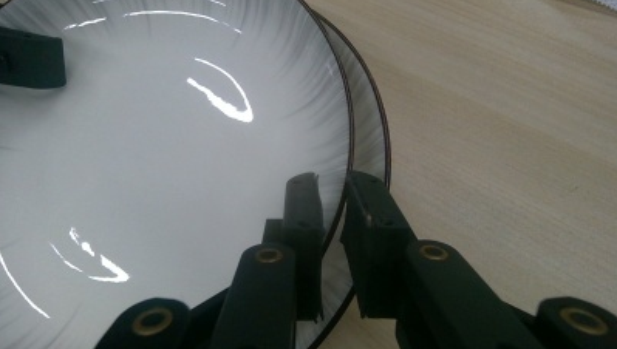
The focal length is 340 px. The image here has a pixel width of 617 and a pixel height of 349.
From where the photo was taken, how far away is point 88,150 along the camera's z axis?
0.563ft

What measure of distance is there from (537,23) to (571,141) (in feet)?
0.198

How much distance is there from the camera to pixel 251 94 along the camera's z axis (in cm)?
16.4

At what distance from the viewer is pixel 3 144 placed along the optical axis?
0.172 meters

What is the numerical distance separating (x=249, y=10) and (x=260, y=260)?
0.138m

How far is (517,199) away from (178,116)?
6.34 inches

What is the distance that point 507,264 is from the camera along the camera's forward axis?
0.134m

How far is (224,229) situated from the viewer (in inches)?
5.78

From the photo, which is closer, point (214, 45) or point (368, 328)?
point (368, 328)

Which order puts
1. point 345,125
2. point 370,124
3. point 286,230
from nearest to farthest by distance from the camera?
point 286,230
point 345,125
point 370,124

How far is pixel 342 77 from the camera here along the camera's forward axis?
133mm

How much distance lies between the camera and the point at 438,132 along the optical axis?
0.511 feet

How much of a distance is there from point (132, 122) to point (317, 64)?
10.3cm

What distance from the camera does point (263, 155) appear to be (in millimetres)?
154

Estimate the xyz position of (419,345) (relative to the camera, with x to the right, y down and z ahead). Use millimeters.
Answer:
(20, 31, 60)

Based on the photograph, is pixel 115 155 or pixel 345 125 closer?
pixel 345 125

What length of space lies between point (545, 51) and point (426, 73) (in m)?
0.053

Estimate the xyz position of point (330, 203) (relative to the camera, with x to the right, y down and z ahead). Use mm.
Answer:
(8, 10, 122)

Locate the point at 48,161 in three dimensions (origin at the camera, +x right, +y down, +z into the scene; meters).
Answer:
(-0.135, -0.007, 0.171)

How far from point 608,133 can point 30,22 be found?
26.4 centimetres

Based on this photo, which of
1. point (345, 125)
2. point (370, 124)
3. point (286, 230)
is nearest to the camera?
point (286, 230)

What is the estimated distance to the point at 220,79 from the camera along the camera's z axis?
0.169 meters

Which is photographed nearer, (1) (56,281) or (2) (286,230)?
(2) (286,230)
